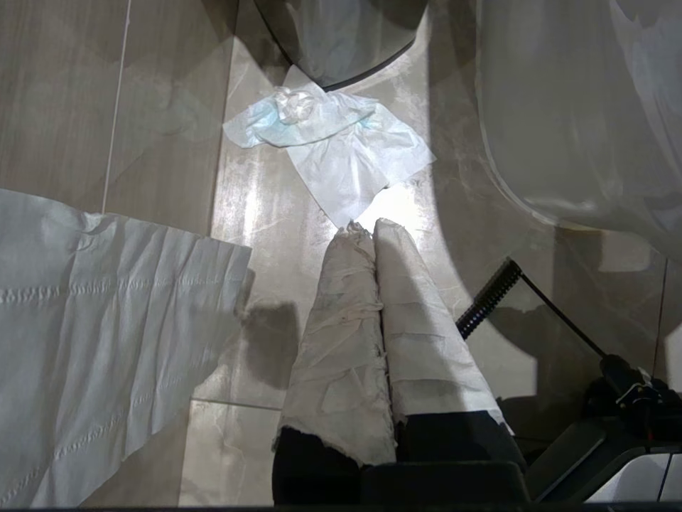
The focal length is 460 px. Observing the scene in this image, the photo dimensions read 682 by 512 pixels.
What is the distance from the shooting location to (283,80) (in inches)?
24.48

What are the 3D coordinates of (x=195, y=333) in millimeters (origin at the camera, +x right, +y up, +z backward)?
(-80, -43, -250)

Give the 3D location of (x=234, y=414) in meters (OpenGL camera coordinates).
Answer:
(-0.142, -0.210, -0.602)

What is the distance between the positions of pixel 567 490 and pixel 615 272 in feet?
1.157

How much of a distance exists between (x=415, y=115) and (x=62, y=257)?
569 millimetres

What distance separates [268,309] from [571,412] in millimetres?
429

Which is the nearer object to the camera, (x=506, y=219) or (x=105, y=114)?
(x=105, y=114)

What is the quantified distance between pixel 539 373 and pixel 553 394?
0.033m

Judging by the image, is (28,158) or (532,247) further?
(532,247)

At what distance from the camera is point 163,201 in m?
0.473

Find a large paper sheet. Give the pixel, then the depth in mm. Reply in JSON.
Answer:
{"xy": [35, 321], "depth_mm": 113}

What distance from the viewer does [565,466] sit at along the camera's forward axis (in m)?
0.396

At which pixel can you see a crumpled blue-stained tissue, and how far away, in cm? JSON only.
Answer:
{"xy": [325, 135], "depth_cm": 61.3}

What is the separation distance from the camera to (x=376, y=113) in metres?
0.622

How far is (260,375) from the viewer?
0.591m

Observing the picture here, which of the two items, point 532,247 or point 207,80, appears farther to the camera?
point 532,247

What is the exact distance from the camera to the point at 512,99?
0.532 meters

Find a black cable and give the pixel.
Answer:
[489, 299]

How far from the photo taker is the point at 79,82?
1.044ft

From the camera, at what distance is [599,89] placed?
0.355 m
